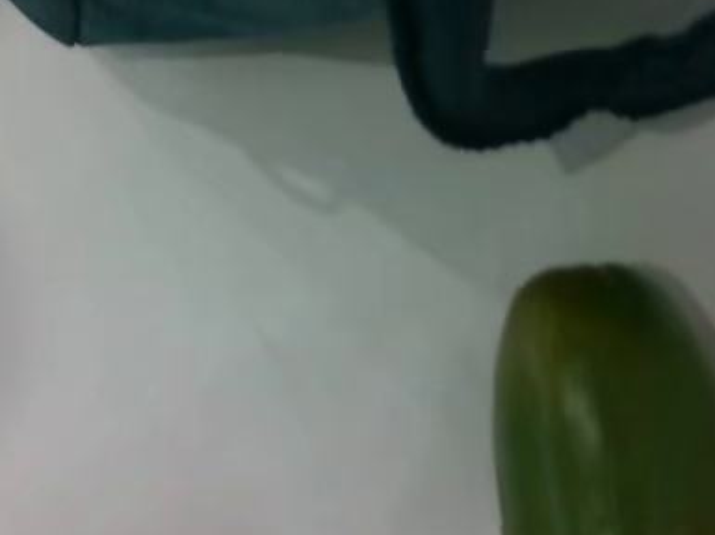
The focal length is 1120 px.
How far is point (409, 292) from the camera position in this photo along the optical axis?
246mm

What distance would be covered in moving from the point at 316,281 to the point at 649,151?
78 millimetres

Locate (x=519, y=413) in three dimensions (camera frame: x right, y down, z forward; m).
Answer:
(0.029, 0.026, 0.200)

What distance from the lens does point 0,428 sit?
0.266m

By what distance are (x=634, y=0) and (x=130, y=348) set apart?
0.138m

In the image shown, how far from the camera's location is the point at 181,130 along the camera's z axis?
27.2 cm

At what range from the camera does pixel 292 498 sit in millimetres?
243

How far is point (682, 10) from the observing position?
0.793 ft

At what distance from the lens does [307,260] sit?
0.255m

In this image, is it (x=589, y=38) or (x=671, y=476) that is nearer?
(x=671, y=476)

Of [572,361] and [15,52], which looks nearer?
[572,361]

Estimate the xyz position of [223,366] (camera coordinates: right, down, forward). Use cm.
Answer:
(-3.0, 2.2, 25.4)

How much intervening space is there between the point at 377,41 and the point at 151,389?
95mm

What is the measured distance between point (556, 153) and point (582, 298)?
0.051 m

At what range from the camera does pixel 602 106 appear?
20.3cm

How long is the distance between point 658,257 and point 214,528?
0.110 meters

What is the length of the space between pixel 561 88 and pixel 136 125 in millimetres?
121

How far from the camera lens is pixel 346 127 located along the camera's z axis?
0.260 m

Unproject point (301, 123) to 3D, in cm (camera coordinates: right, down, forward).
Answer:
(-1.3, -3.4, 26.3)

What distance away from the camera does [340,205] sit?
0.256 meters
